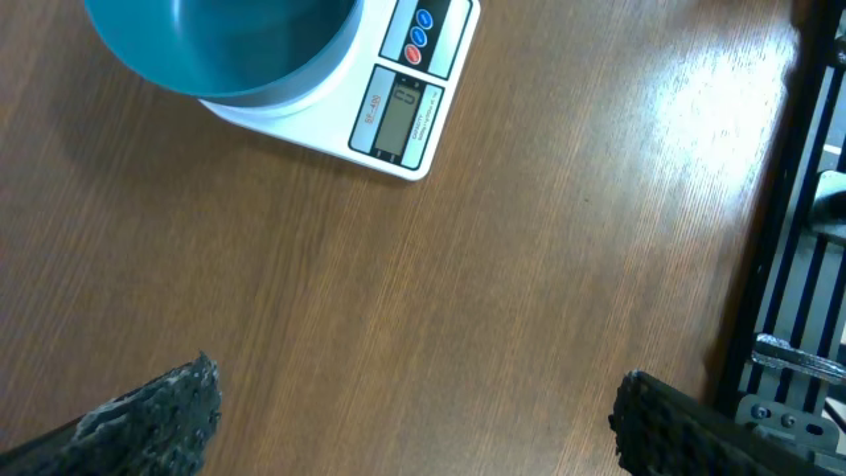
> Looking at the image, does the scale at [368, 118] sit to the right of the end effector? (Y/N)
N
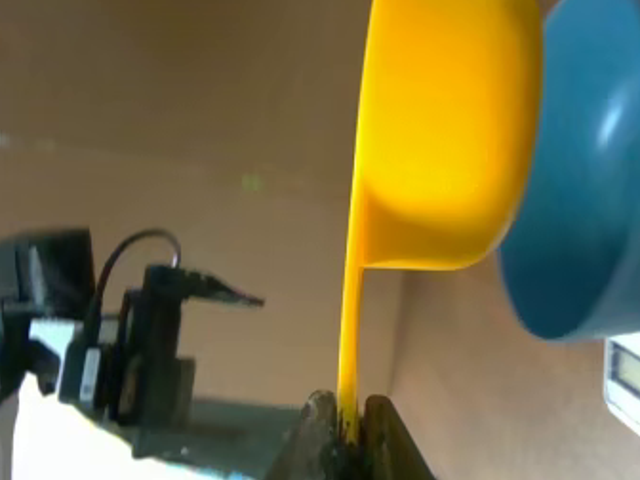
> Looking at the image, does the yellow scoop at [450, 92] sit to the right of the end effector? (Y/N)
Y
